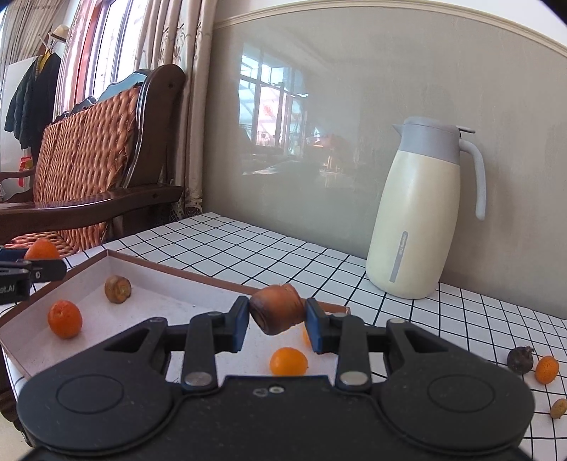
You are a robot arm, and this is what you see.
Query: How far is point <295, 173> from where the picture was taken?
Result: about 58.3 centimetres
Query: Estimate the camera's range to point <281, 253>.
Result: about 50.0 centimetres
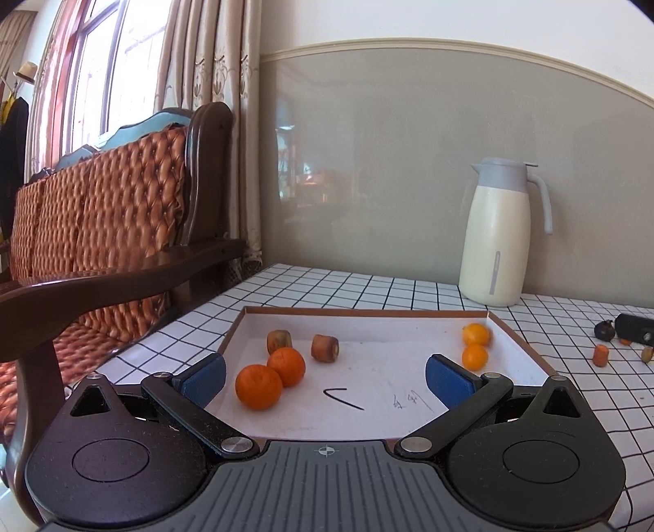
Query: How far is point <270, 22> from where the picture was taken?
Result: about 62.2 centimetres
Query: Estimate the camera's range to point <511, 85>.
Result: about 48.8 centimetres
